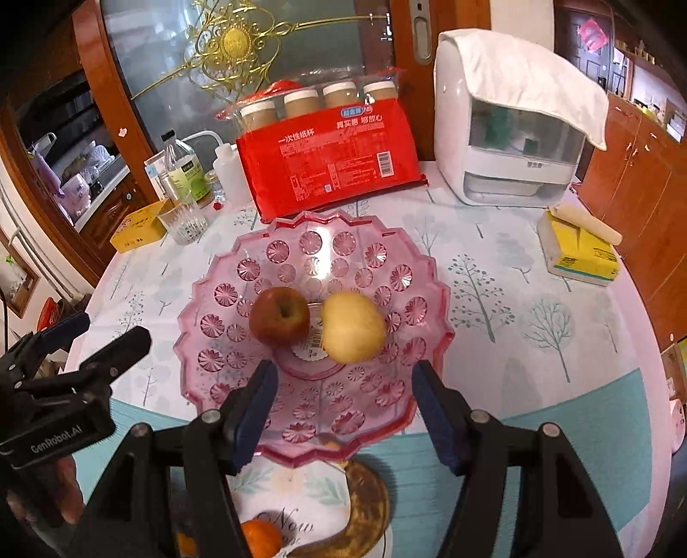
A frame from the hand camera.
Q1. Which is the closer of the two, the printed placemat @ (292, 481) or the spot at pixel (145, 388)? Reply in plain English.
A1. Closer: the printed placemat @ (292, 481)

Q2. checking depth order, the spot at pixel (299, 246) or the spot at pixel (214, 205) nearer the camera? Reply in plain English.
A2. The spot at pixel (299, 246), I think.

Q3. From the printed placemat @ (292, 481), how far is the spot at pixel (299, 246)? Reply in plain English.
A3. About 27.1 centimeters, straight-line.

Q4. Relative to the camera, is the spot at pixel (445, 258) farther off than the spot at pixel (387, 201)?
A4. nope

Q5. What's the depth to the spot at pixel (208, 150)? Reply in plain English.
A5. 45.8 centimeters or so.

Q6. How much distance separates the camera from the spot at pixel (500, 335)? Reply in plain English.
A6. Estimated at 26.3 centimeters.

